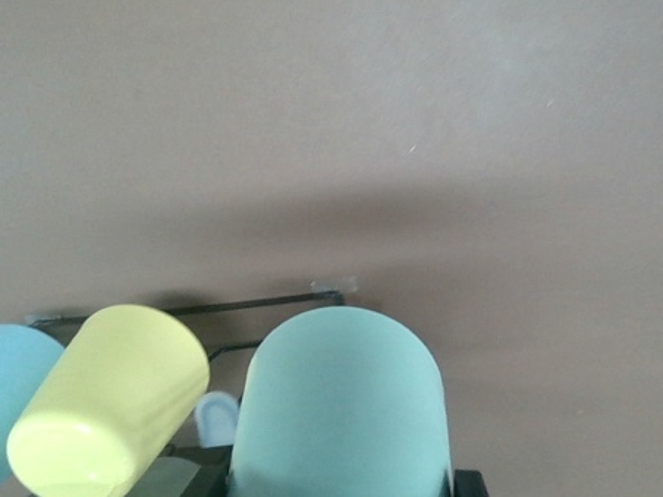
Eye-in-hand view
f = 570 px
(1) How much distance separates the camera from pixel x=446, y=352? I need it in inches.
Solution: 15.3 inches
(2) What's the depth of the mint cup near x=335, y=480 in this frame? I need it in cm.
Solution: 12.2 centimetres
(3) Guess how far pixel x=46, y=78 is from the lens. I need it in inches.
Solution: 15.0 inches
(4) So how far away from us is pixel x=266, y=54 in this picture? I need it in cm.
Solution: 36.1 centimetres
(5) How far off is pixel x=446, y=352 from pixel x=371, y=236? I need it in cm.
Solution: 9.7 centimetres
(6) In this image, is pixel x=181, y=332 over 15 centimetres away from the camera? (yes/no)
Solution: yes
